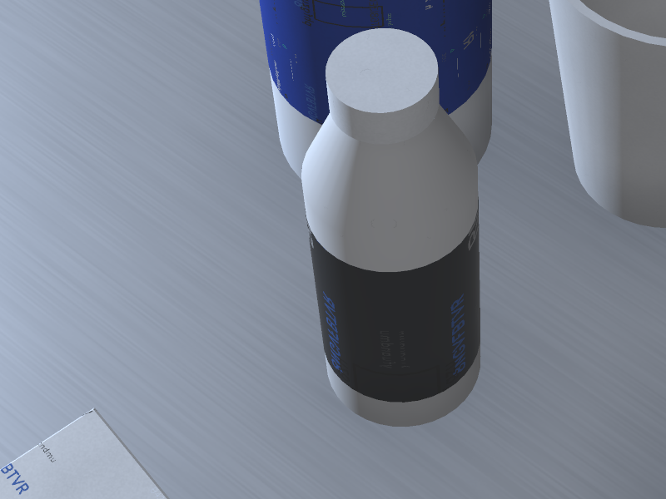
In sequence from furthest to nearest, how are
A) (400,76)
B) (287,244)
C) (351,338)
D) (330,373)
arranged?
(287,244) > (330,373) > (351,338) > (400,76)

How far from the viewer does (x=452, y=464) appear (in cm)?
60.2

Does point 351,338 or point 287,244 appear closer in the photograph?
point 351,338

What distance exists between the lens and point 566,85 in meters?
0.619

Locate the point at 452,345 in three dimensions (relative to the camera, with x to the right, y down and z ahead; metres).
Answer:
(0.036, 0.029, 0.583)

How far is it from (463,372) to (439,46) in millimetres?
103

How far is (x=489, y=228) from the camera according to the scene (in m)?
0.655

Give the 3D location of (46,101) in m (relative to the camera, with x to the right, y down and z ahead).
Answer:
(-0.105, -0.054, 0.703)

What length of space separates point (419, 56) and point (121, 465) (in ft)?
0.457

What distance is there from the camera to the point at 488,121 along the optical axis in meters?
0.667

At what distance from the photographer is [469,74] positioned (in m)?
0.628

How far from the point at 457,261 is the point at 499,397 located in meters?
0.079

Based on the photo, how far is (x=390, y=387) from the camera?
0.592 metres

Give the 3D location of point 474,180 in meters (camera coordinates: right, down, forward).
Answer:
(0.040, -0.019, 0.541)

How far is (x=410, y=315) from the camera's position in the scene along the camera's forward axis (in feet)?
1.839

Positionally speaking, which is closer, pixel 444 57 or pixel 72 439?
pixel 72 439

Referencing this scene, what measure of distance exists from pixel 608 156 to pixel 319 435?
130 millimetres

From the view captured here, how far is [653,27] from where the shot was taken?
0.661 meters

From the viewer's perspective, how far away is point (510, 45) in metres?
0.703

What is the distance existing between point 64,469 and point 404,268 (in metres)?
0.110

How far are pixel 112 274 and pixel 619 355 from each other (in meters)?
0.173

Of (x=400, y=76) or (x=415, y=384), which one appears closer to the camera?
(x=400, y=76)

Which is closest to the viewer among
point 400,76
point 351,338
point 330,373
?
point 400,76
